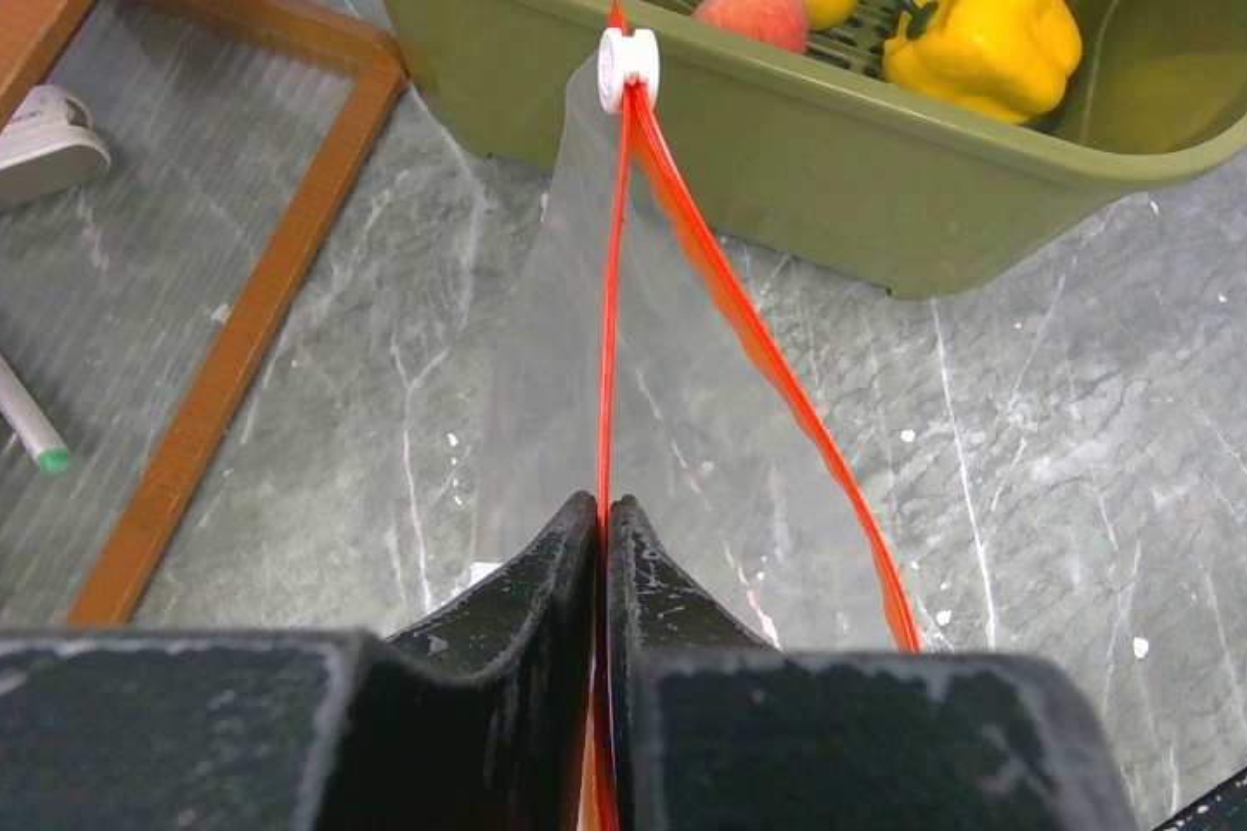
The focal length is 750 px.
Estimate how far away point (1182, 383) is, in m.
0.424
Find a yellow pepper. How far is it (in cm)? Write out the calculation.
Position in the image: (979, 52)
Edges: (884, 61), (1078, 61)
Apparent span = 1078 - 884 = 194 px
Real span ~ 9.7 cm
Distance = focal length * real span / apparent span = 750 * 9.7 / 194 = 37.5 cm
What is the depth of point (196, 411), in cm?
34.7
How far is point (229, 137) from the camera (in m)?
0.404
